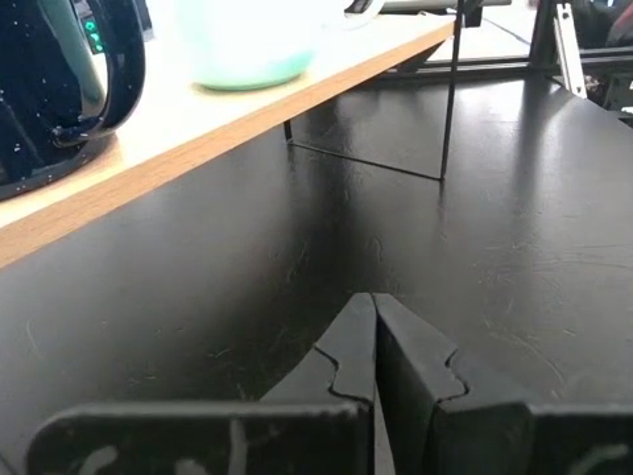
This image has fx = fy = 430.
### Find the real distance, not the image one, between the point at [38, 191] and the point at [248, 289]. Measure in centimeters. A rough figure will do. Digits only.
18

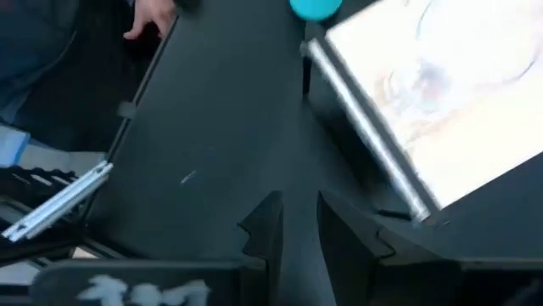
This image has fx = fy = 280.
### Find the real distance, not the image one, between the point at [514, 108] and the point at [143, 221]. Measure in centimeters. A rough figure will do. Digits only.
47

